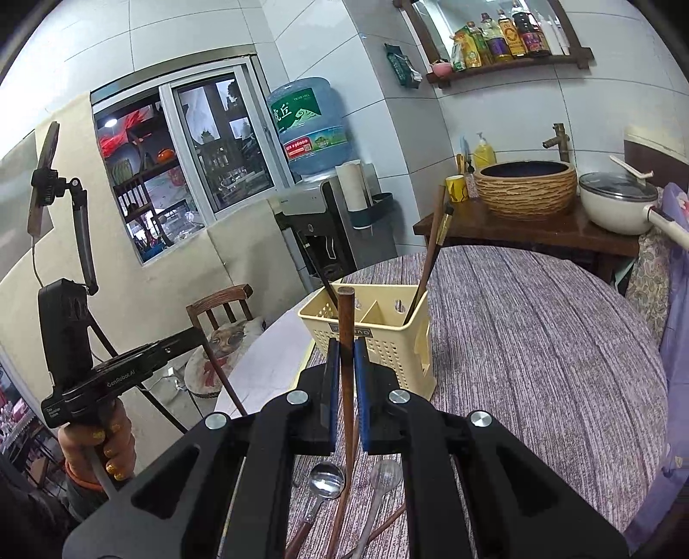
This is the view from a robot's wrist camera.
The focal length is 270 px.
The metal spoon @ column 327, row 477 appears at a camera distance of 23.1 centimetres.
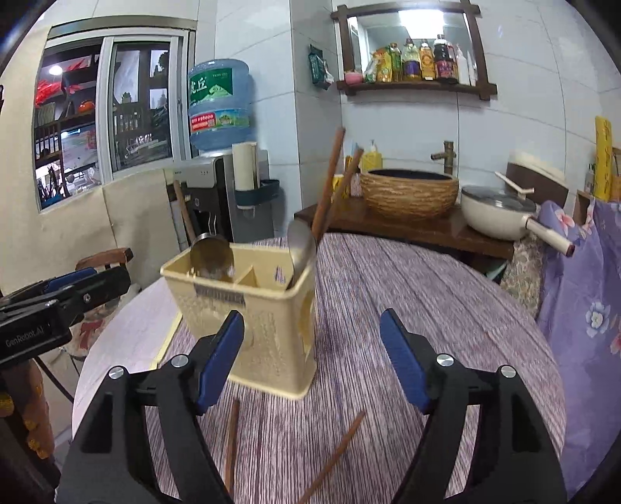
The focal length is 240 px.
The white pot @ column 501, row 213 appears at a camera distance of 50.2 centimetres.
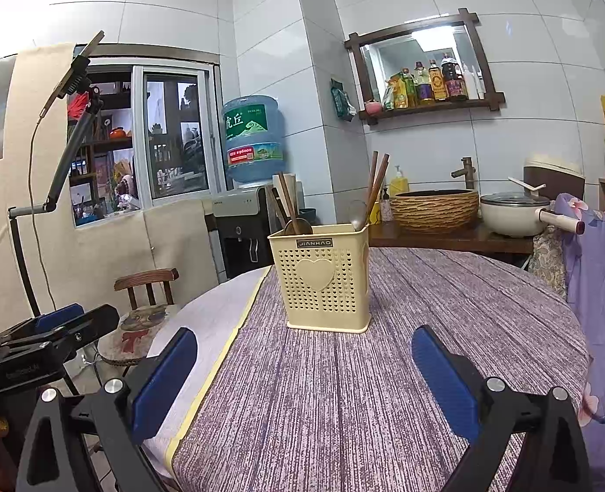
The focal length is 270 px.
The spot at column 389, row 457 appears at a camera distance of 16.6 centimetres.
